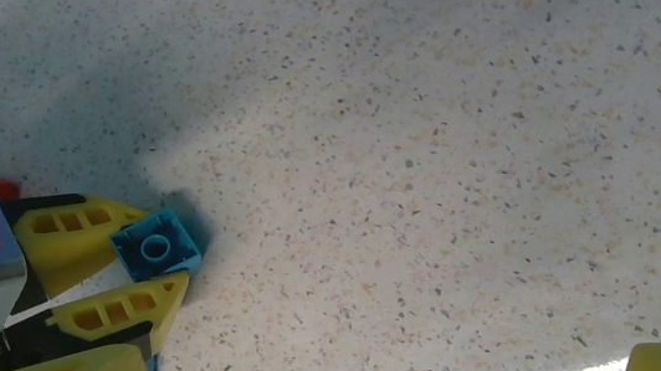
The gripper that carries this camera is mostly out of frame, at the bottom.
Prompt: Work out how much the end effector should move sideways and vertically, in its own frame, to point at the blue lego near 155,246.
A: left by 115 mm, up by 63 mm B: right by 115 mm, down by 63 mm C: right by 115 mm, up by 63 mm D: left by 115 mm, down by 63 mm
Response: D

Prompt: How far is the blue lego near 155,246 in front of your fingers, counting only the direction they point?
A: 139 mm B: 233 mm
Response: A

